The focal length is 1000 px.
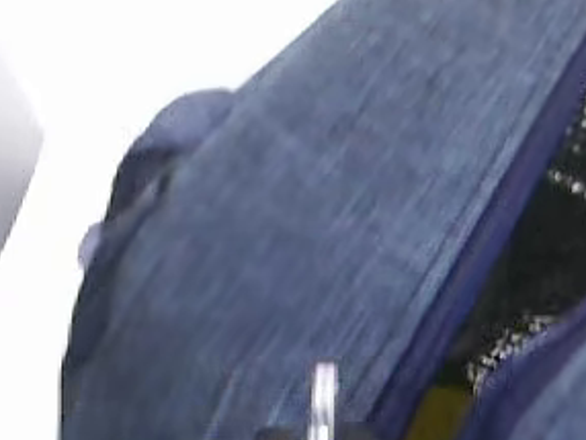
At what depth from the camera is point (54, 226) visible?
525 mm

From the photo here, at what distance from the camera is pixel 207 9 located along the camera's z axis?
65.6cm

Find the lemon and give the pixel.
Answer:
(425, 426)

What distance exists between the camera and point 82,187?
1.818 feet

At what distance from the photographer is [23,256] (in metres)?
0.51
